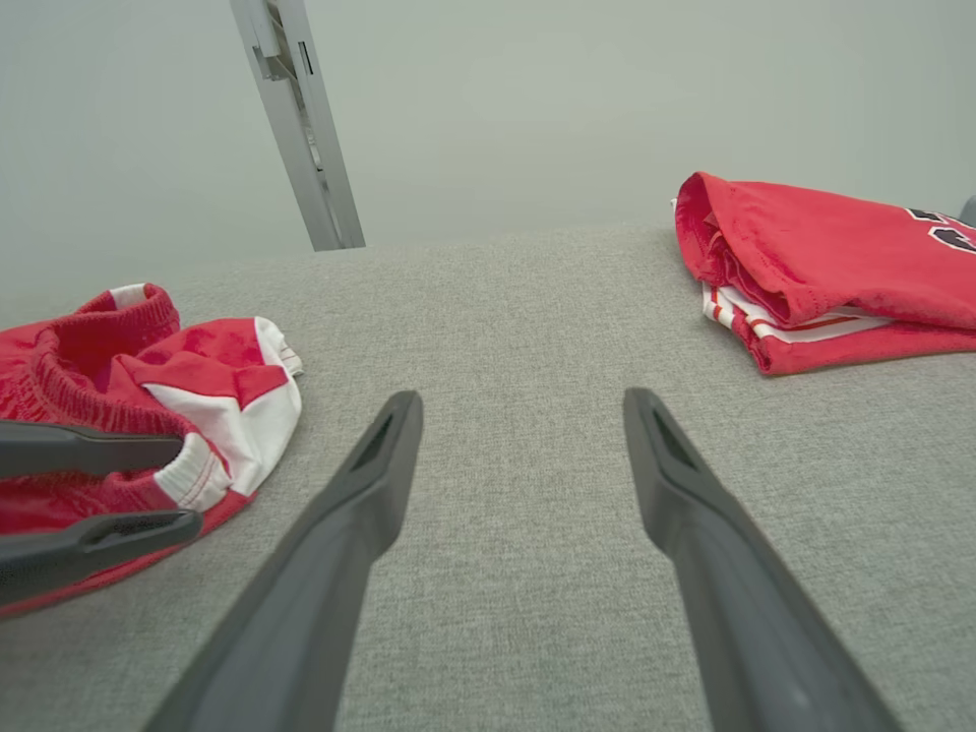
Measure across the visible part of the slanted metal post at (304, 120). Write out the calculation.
Physical size: about 8.0 cm
Endpoints: (273, 129), (331, 114)
Size in pixels = sqrt((331 - 273)^2 + (129 - 114)^2) = 60 px
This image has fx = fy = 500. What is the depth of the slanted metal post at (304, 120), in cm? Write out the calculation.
Depth = focal length * physical size / size in pixels = 500 * 8.0 / 60 = 66.7 cm
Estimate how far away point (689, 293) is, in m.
0.31
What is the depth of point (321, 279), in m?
0.38
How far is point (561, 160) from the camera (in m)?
0.69
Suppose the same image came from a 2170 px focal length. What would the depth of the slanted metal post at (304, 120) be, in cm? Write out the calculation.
Depth = focal length * physical size / size in pixels = 2170 * 8.0 / 60 = 289.3 cm
